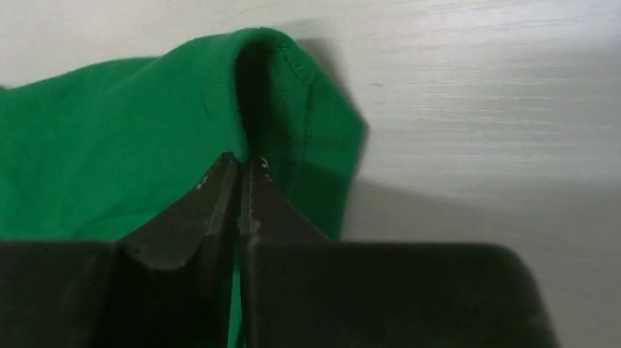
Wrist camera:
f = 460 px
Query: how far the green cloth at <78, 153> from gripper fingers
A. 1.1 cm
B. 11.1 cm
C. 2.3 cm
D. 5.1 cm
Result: B. 11.1 cm
